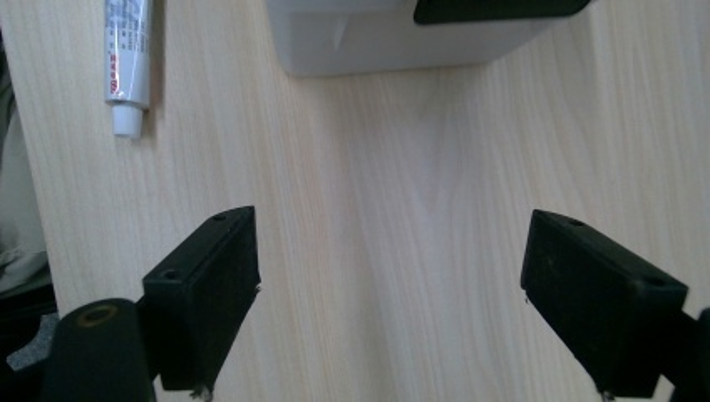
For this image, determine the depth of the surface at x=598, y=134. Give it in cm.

27.7 cm.

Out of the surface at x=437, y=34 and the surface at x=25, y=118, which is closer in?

The surface at x=437, y=34.

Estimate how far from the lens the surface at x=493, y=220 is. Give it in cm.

26.3 cm.

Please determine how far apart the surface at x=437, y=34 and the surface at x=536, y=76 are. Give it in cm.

12.6 cm.

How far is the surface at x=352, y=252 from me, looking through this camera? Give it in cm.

24.6 cm.

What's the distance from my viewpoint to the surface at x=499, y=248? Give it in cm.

26.5 cm.

